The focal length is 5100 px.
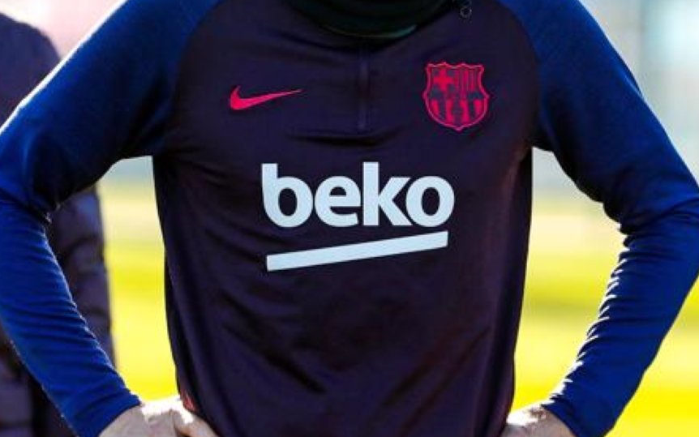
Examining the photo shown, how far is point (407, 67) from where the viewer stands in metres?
7.33

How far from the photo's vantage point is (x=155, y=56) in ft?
24.2

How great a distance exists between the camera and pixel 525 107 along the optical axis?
7.41 meters

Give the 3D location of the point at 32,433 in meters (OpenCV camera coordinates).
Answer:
(-0.62, 0.42, 9.96)

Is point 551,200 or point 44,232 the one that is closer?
point 44,232

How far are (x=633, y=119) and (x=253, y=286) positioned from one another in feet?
2.16

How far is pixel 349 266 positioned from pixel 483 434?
319 mm

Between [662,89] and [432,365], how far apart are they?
5334 cm

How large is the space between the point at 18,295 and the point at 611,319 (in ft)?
2.85

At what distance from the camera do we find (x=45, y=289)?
7433mm

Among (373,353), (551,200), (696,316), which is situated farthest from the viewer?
(551,200)

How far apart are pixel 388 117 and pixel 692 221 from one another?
0.52m

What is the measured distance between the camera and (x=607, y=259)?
5566 cm

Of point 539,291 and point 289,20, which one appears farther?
point 539,291

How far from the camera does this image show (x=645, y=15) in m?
59.9

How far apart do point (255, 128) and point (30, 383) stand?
2.82 m

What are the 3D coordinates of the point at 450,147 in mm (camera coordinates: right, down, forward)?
(144, -101, 7283)

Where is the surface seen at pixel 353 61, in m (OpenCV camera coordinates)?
(0.01, -0.23, 7.33)

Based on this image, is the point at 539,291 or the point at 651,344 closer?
the point at 651,344

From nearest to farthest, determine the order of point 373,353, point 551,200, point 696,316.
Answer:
point 373,353 → point 696,316 → point 551,200

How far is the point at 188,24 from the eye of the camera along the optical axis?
7.40m

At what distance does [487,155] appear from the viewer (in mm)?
7306

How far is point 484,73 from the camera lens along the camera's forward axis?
7.37 m
